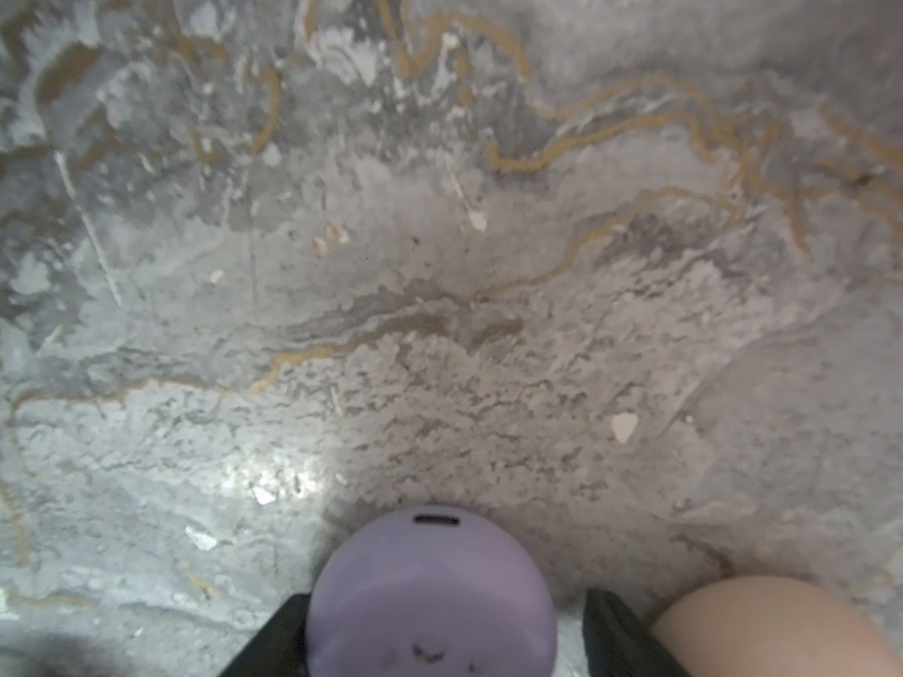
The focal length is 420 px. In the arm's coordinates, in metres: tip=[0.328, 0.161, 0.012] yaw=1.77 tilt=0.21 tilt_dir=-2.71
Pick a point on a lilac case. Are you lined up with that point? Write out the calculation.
Lilac case: at (432, 630)
Spot straight below the gripper: (459, 615)
Gap right in the image ≈ -0.003 m
Gap up in the image ≈ 0.014 m, ignoring height (the point only appears below the landing spot because of the viewpoint)
Image right, in the arm's axes = (cos(yaw), sin(yaw)) = (cos(1.77), sin(1.77)) = (-0.198, 0.980)
Image up, in the arm's axes = (-sin(yaw), cos(yaw)) = (-0.980, -0.198)
Move = gap right × image right + gap up × image up = -0.003 × (-0.198, 0.980) + 0.014 × (-0.980, -0.198) = (-0.013, -0.006) m
Goal = tip + move = (0.328, 0.161) + (-0.013, -0.006) = (0.315, 0.155) m
Length of the move = √((-0.013)² + (-0.006)²) = 0.014 m
Lined up (within 0.02 m)? 0.014 < 0.02, so yes
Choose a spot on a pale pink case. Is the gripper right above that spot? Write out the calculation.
Pale pink case: at (786, 662)
Spot straight below the gripper: (459, 615)
Gap right in the image ≈ 0.059 m
Gap up in the image ≈ 0.009 m, ignoring height (the point only appears below the landing spot because of the viewpoint)
Image right, in the arm's axes = (cos(yaw), sin(yaw)) = (cos(1.77), sin(1.77)) = (-0.198, 0.980)
Image up, in the arm's axes = (-sin(yaw), cos(yaw)) = (-0.980, -0.198)
Move = gap right × image right + gap up × image up = 0.059 × (-0.198, 0.980) + 0.009 × (-0.980, -0.198) = (-0.021, 0.056) m
Goal = tip + move = (0.328, 0.161) + (-0.021, 0.056) = (0.307, 0.217) m
Length of the move = √((-0.021)² + 0.056²) = 0.060 m
Lined up (within 0.02 m)? 0.060 ≥ 0.02, so no
